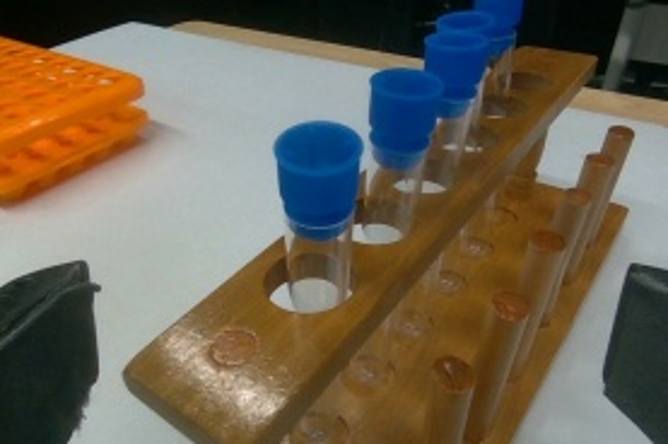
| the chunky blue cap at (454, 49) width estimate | 0.015 meters |
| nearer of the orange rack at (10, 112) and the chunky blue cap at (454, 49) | The chunky blue cap |
